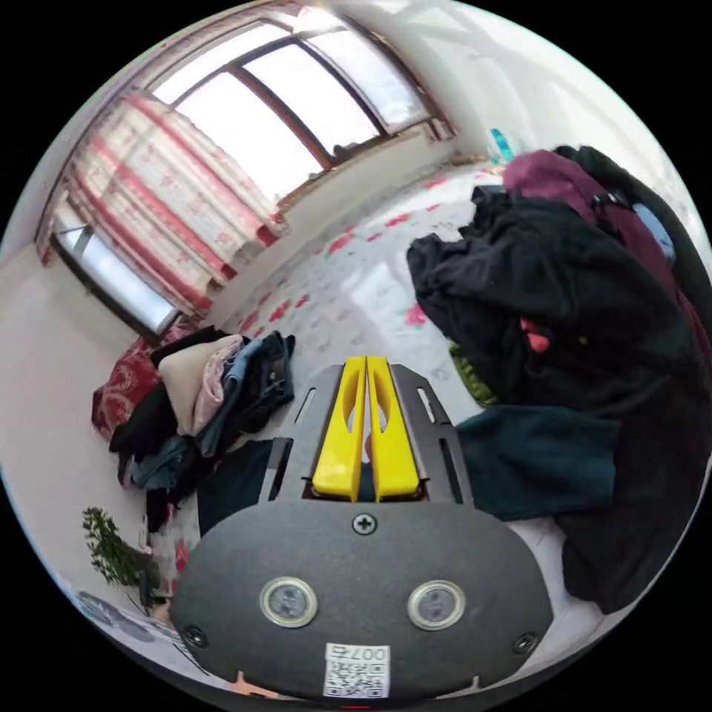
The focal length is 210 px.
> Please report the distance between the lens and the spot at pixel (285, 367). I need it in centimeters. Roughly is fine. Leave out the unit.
70
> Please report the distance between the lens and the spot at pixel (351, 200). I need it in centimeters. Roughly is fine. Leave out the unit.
146
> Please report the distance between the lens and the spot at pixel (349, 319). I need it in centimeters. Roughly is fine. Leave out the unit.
70
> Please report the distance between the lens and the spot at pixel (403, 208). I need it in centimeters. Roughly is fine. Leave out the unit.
109
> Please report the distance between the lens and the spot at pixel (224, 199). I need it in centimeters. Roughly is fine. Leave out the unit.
110
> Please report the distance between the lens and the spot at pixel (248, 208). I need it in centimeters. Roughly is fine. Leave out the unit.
122
